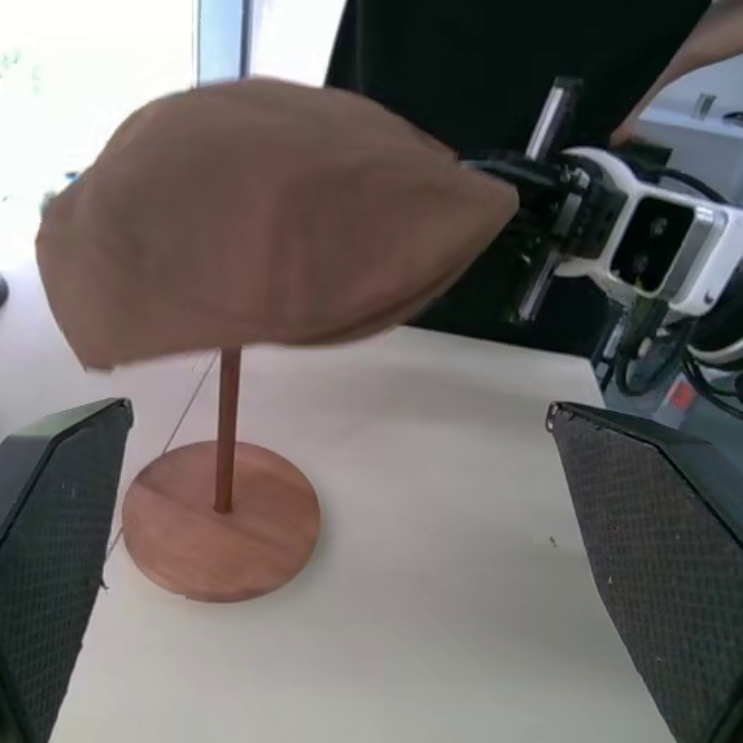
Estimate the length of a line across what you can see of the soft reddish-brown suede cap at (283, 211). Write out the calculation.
Real size ~ 20.5 cm
Edges: (37, 239), (509, 186)
Size in pixels = sqrt((509 - 37)**2 + (239 - 186)**2) = 475 px
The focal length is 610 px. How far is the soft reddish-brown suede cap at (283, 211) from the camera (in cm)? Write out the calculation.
Distance from the camera = focal length * real size / size in pixels = 610 * 20.5 / 475 = 26.3 cm
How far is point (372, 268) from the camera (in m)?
0.248
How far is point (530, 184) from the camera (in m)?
0.301
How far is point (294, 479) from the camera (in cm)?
45.8
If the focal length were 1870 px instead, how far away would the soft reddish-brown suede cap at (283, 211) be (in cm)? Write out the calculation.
Distance from the camera = focal length * real size / size in pixels = 1870 * 20.5 / 475 = 80.7 cm
